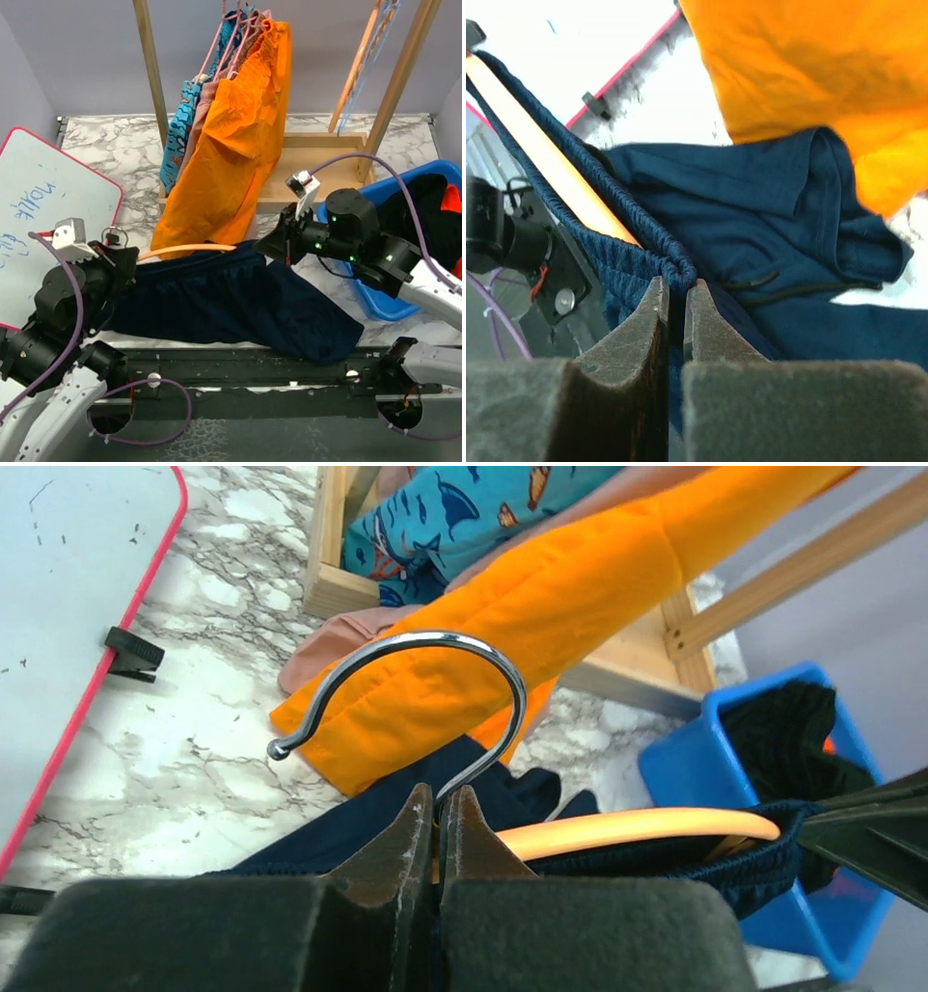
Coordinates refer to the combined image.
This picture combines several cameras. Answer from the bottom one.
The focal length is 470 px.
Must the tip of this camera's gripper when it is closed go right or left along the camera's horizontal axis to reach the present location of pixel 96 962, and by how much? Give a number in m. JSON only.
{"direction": "left", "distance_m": 0.017}

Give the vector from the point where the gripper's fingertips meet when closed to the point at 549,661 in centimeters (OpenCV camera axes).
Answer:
(5.3, -6.0, 12.0)

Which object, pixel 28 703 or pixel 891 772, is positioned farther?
pixel 891 772

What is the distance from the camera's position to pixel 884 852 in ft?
0.826

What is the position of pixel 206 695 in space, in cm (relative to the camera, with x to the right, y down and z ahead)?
(-19.5, -2.9, 35.1)

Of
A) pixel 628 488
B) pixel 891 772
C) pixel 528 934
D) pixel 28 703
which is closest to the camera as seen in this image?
pixel 528 934

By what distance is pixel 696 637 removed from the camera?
0.689 m

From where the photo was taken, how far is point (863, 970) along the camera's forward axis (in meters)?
0.699

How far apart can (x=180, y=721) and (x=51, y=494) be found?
0.146 m

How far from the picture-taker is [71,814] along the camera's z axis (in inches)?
11.23

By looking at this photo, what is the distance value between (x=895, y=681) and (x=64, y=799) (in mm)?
995

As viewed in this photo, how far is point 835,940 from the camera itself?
0.498 meters

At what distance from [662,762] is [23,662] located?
567 millimetres

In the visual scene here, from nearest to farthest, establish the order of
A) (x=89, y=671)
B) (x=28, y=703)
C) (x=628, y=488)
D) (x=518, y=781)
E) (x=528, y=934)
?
(x=528, y=934) → (x=628, y=488) → (x=28, y=703) → (x=89, y=671) → (x=518, y=781)

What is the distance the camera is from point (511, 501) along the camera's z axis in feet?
0.800

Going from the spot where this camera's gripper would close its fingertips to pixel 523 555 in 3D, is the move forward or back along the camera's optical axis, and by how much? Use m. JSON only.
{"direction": "forward", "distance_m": 0.090}

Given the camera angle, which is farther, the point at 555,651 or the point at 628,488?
the point at 555,651

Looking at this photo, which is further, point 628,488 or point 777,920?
point 777,920

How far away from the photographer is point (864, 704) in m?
0.735

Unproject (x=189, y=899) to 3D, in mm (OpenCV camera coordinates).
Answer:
(-19, 11, 33)

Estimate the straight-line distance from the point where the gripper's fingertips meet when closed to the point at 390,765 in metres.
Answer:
0.206

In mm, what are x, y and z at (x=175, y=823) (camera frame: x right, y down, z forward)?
(-195, 59, 312)

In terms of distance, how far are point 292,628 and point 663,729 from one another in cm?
49.9

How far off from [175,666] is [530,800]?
315mm

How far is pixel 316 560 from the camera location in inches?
15.70

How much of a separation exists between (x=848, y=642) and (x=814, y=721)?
0.769ft

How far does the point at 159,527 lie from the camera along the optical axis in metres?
0.329
